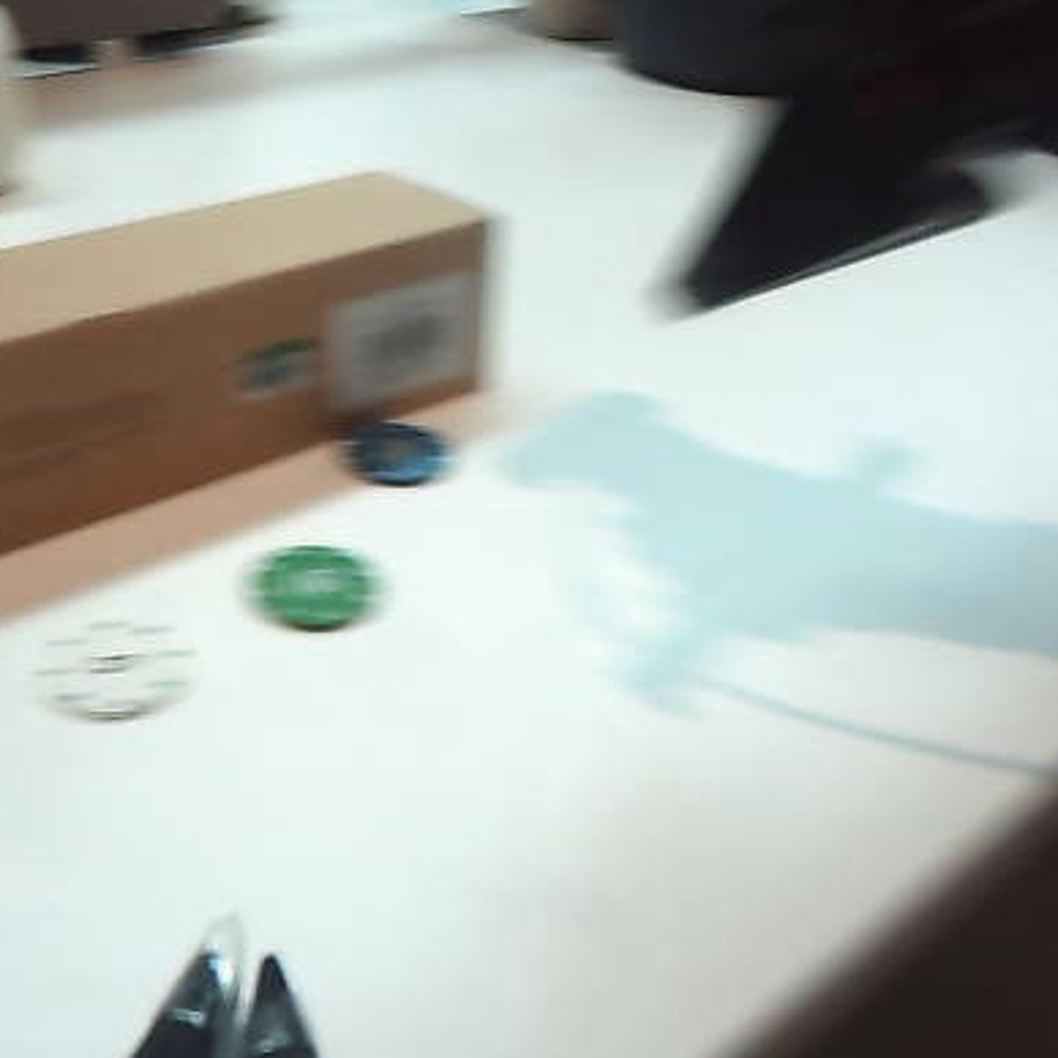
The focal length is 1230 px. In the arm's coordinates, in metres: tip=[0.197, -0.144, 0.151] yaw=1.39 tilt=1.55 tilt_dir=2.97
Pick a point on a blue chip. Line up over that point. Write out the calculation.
Blue chip: pixel (388, 451)
Going straight down, the gripper lands: below the picture
Error right in the picture ≈ 0.013 m
Error up in the picture ≈ 0.310 m
Picture right, in the arm's axes = (cos(yaw), sin(yaw)) = (cos(1.39), sin(1.39)) = (0.180, 0.984)
Picture up, in the arm's axes = (-sin(yaw), cos(yaw)) = (-0.984, 0.180)
Move = error right · picture right + error up · picture up = 0.013 · (0.180, 0.984) + 0.310 · (-0.984, 0.180) = (-0.303, 0.069) m
New position = tip + move = (0.197, -0.144) + (-0.303, 0.069) = (-0.106, -0.075) m
Distance to move = √((-0.303)² + 0.069²) = 0.311 m
Lined up to begin with (within 0.02 m)? 0.311 ≥ 0.02, so no
